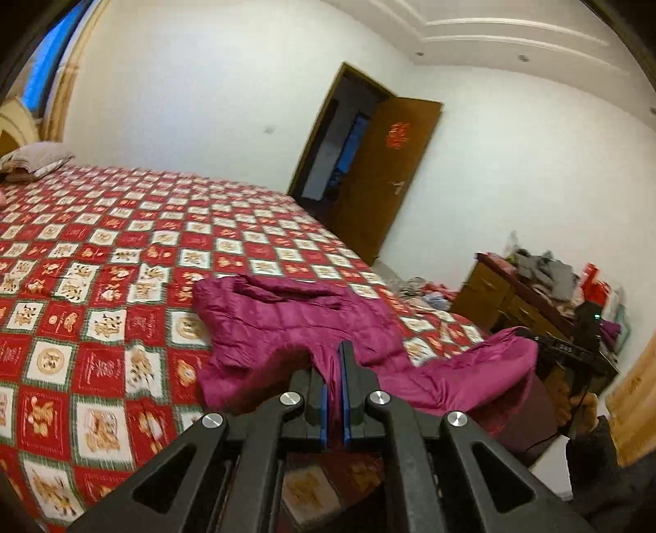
Prompt: How far back from the lens is the wooden cabinet near (x=504, y=304)? Roughly is fine.
Response: About 1.2m.

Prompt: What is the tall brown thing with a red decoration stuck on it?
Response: An open door

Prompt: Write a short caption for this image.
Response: Grippers handling a garment in a bedroom

Prompt: Estimate the distance from the camera to the spot at pixel (x=474, y=313). Roughly is fine.
Response: About 1.3m.

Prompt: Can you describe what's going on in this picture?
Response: A robotic or hand-held gripper reaches over a bed, where a purple quilted jacket lies on a red and white patterned bedspread. Another gripper device is held by a hand on the right side. Behind them are pale walls, an open door and a wooden cabinet piled with assorted things.

